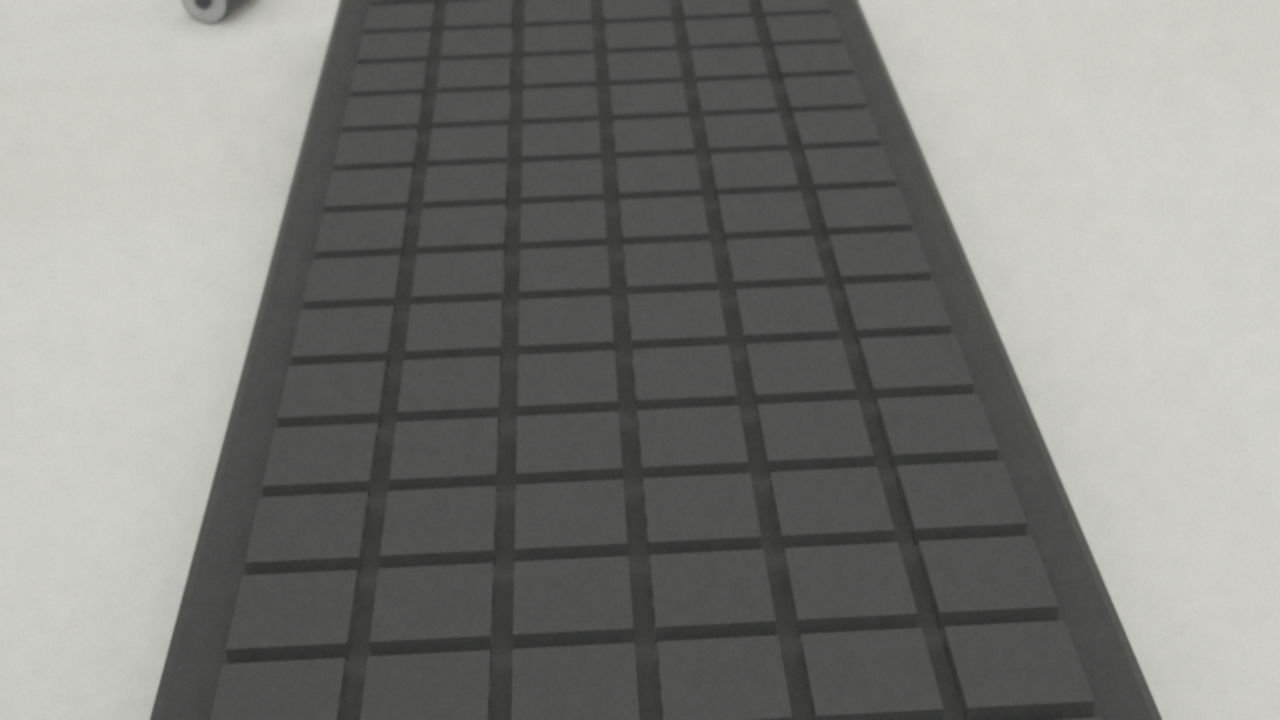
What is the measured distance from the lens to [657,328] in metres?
0.318

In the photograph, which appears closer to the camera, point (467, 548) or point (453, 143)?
point (467, 548)

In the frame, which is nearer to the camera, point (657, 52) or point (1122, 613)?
point (1122, 613)

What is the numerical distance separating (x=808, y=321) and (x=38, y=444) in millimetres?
134

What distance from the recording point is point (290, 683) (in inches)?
9.51

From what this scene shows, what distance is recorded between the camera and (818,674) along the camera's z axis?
0.788 ft

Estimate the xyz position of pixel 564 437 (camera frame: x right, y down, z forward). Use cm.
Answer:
(-1.2, 1.2, 28.9)

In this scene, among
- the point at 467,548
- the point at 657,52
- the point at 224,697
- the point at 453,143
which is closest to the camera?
the point at 224,697

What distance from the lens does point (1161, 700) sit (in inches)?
10.20

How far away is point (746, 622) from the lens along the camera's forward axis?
9.82 inches

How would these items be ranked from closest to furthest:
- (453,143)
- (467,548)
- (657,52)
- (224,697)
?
(224,697) < (467,548) < (453,143) < (657,52)

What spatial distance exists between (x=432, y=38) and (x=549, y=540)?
8.23 inches

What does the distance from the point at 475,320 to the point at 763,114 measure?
0.101 meters

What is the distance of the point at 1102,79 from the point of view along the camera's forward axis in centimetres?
44.8

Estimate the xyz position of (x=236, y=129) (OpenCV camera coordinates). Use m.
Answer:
(-0.094, -0.054, 0.437)

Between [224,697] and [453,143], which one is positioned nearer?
[224,697]

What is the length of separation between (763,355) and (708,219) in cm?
5.7

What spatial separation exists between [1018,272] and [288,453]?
0.504 feet

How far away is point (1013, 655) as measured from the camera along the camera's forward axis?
242mm

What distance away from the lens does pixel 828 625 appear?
250 mm

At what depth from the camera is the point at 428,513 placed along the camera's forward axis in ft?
0.896

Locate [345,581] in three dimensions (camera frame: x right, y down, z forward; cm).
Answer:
(-4.1, 3.1, 26.0)

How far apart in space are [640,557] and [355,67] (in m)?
0.193
